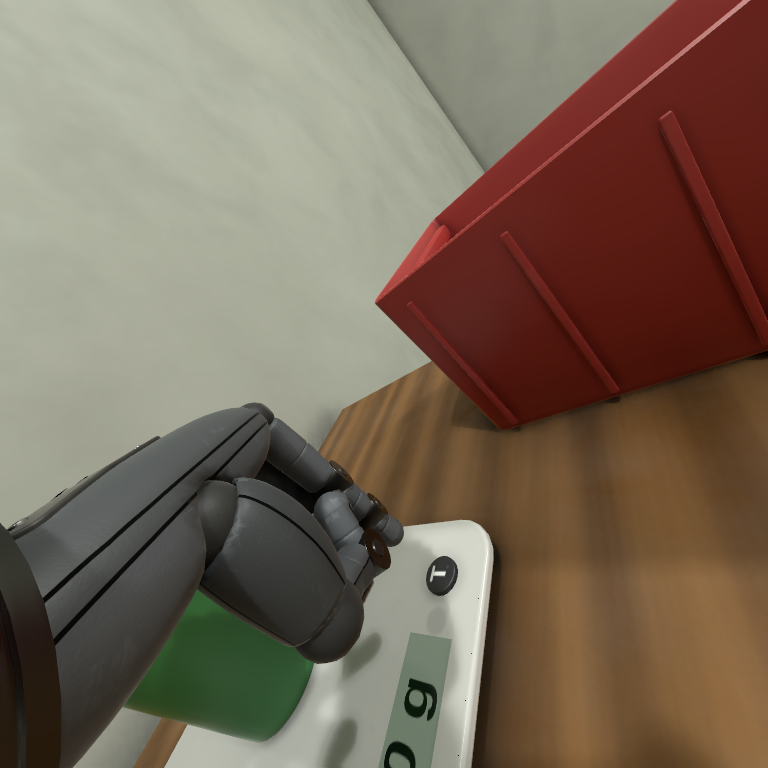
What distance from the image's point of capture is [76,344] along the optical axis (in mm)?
363

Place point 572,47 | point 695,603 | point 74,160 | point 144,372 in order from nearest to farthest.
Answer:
point 695,603 < point 144,372 < point 74,160 < point 572,47

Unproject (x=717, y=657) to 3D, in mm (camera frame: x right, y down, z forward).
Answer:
(98, 80, 99)

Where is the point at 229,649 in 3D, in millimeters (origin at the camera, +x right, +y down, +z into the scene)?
(-71, 123, 157)

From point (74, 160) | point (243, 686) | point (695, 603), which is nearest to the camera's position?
point (695, 603)

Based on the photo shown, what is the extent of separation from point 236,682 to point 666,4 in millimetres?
2256

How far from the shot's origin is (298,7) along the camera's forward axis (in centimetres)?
103.7

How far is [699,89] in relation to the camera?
0.340ft

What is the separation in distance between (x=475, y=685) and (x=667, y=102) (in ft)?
0.68

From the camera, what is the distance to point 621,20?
1.35 metres

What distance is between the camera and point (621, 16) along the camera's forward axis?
134.3 centimetres

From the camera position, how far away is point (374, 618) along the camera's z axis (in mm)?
176

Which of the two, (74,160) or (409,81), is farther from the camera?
(409,81)

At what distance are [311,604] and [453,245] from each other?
14.9 centimetres

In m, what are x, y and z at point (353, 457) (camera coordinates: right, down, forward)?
(-0.034, 0.083, 0.383)

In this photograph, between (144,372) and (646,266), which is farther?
(144,372)

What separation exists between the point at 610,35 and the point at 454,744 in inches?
86.28

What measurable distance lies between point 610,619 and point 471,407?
0.17 metres

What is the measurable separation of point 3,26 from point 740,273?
31.79 inches

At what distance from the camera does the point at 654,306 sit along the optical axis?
14.9 cm

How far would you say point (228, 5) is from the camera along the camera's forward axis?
789mm

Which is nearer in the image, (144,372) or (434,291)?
(434,291)

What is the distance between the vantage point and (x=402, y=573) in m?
0.18
